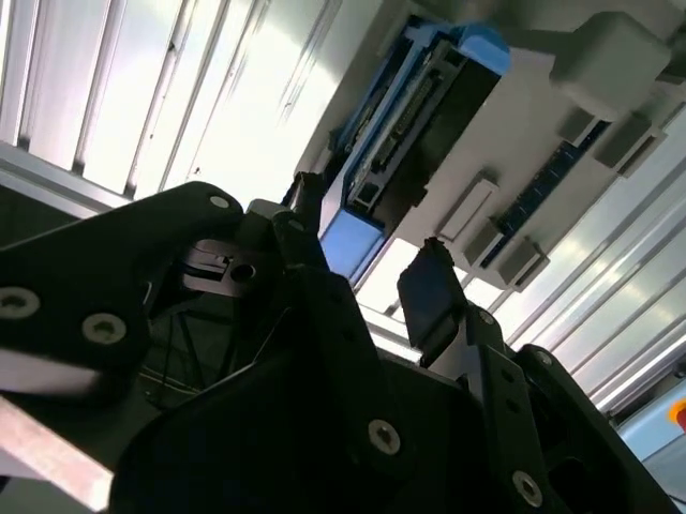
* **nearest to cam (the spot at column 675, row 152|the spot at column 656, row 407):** the spot at column 675, row 152
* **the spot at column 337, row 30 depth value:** 27.1 cm
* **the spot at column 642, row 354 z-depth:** 40.8 cm
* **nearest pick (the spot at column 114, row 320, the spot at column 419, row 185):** the spot at column 114, row 320
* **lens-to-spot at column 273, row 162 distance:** 31.6 cm
